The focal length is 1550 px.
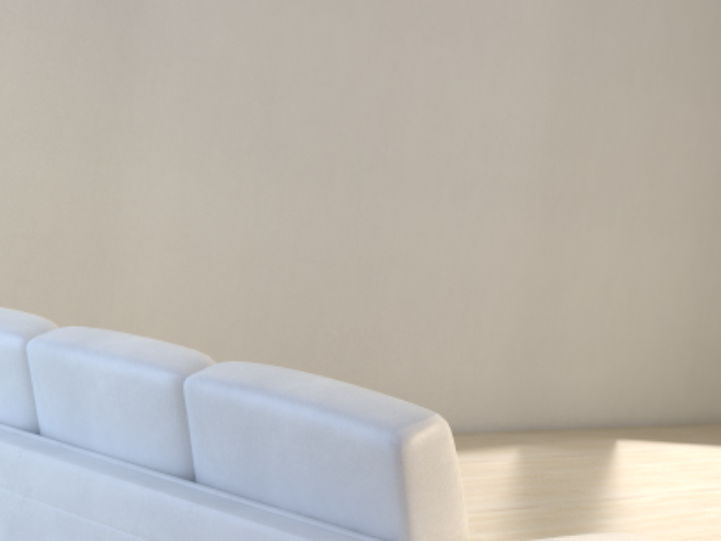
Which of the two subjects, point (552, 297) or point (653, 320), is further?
point (653, 320)

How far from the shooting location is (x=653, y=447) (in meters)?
9.63

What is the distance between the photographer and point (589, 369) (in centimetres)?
1016

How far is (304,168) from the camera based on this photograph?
7966 mm

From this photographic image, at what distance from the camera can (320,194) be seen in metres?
8.07

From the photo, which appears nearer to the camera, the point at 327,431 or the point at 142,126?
the point at 327,431

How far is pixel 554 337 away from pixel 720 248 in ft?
6.63

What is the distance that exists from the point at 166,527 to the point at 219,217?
4.40 metres

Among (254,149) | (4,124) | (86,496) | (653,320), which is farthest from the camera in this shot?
(653,320)

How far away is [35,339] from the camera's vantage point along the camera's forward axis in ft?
12.2

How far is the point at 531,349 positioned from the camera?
31.7 ft

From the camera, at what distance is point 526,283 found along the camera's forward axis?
9.52 meters

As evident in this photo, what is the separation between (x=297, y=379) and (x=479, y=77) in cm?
595

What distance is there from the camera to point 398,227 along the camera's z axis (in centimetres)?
857

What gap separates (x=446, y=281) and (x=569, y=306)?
1.29 metres

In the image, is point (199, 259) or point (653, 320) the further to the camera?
point (653, 320)

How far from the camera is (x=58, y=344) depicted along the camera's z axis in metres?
3.64

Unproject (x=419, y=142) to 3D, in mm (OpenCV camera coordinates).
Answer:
(322, -702, 8629)

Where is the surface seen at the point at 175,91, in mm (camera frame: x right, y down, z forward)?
(-867, -835, 7260)

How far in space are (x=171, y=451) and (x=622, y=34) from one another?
7134mm

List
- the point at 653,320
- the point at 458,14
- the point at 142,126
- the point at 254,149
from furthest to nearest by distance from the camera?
the point at 653,320 → the point at 458,14 → the point at 254,149 → the point at 142,126

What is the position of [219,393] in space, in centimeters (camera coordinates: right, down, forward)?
(-30, 26, 325)

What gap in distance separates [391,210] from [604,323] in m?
2.33
